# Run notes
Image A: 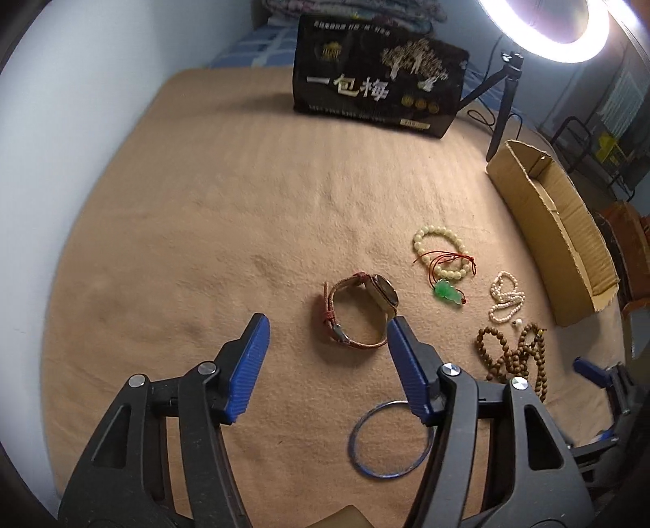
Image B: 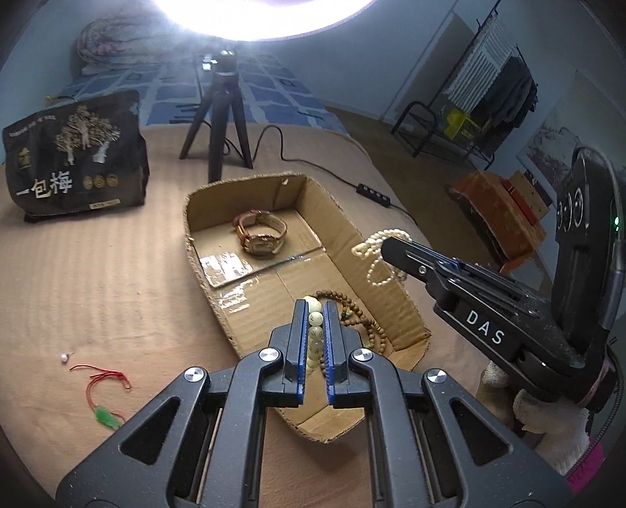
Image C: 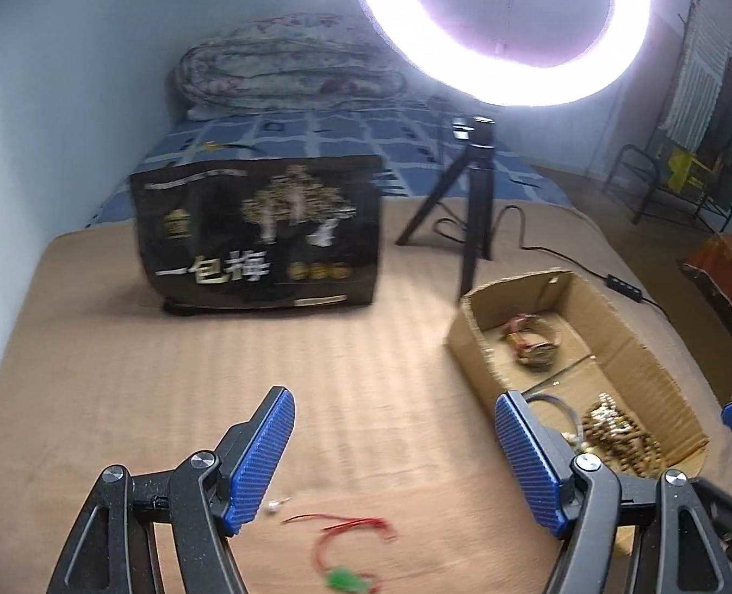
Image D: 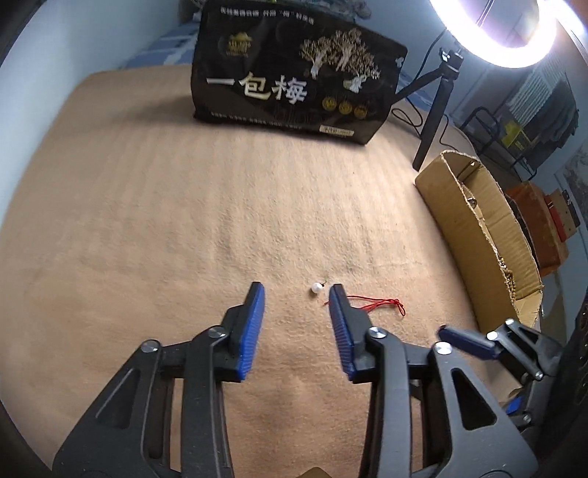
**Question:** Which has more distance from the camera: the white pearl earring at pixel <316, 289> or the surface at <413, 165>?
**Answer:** surface at <413, 165>

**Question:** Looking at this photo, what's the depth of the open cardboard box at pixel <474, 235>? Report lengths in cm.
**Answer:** 19.4

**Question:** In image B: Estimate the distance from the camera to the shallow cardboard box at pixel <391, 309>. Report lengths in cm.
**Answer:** 26.5

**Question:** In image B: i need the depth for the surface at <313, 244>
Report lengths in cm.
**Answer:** 31.9

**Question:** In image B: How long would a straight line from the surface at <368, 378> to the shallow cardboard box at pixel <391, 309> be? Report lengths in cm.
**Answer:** 20.9

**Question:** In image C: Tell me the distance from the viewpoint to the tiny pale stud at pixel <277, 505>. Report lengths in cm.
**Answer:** 20.2

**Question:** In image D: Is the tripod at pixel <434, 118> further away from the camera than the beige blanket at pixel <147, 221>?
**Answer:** yes

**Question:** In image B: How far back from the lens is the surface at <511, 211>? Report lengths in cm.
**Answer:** 113.3

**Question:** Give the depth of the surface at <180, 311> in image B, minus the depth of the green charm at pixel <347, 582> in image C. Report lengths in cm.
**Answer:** 4.7

